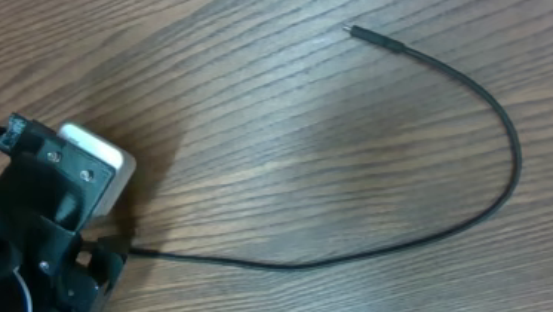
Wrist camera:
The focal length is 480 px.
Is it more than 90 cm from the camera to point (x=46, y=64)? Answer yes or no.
no
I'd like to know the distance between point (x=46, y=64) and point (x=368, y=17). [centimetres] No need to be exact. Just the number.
23
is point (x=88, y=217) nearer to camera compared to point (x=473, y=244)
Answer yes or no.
yes
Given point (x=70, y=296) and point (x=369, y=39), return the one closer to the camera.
point (x=70, y=296)
